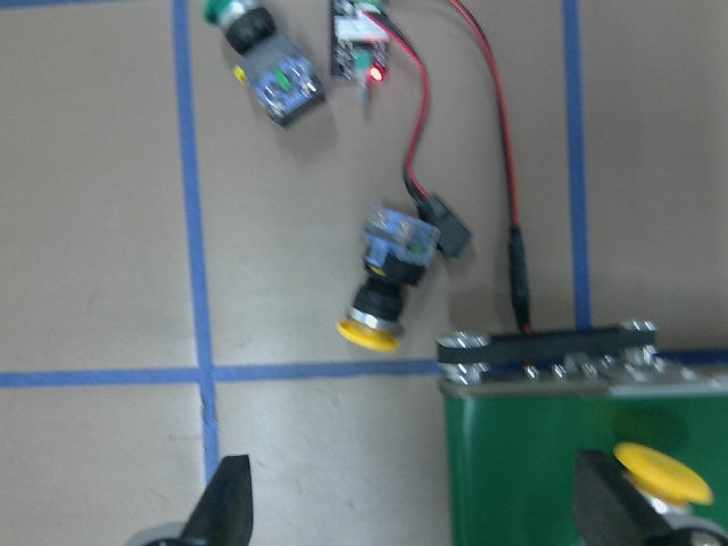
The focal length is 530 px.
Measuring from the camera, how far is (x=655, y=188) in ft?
1.06

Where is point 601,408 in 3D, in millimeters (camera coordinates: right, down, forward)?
(115, 66, 258)

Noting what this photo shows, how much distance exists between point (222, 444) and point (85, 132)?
0.22 m

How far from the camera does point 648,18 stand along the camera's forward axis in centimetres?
32.0

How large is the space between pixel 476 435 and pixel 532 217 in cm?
14.0

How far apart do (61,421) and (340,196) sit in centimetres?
23.2

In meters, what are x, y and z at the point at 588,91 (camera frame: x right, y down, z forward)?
(0.135, -0.112, 0.322)

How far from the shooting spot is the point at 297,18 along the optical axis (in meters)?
0.33

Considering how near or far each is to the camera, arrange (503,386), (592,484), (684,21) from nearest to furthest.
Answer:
(592,484), (503,386), (684,21)

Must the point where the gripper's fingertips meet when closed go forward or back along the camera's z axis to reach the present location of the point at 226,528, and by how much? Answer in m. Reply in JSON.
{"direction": "back", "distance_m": 0.039}

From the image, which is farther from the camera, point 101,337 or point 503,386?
point 101,337

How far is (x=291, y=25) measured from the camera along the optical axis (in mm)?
326

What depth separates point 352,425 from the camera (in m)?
0.34

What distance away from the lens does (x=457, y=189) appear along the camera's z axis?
0.33 metres

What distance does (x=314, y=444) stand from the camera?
0.34 m

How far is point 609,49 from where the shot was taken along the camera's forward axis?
321 mm

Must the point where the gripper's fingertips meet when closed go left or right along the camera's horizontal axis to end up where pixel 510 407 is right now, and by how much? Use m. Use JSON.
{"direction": "right", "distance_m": 0.058}

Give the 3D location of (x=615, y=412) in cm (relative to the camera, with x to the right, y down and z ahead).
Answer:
(12.2, 6.7, 25.8)

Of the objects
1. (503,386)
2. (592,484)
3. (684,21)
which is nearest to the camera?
(592,484)

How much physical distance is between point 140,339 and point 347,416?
0.14 metres

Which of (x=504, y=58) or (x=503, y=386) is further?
(x=504, y=58)

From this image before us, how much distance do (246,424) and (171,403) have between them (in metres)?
0.05

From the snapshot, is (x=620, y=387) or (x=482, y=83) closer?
(x=620, y=387)

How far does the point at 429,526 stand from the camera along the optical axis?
1.101ft

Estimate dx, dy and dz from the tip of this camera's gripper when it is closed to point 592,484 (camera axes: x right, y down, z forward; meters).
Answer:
(0.044, -0.005, -0.028)

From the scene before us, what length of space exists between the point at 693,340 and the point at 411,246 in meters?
0.19

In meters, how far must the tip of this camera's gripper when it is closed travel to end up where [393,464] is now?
0.19
